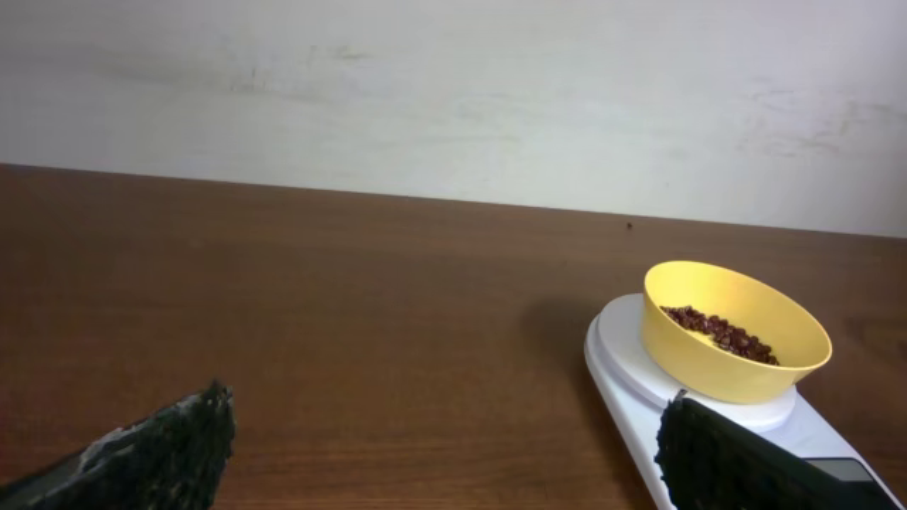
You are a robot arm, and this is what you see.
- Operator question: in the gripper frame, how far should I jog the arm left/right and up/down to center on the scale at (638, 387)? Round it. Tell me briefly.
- Shift 5 inches right and 6 inches down.
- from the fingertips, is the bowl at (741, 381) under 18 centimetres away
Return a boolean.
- False
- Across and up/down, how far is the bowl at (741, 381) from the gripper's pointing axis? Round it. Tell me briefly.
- Move the gripper 7 inches right and 5 inches down.
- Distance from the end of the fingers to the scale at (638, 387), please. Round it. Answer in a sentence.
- From the fingertips, the distance to the scale at (638, 387) comes to 10 inches.
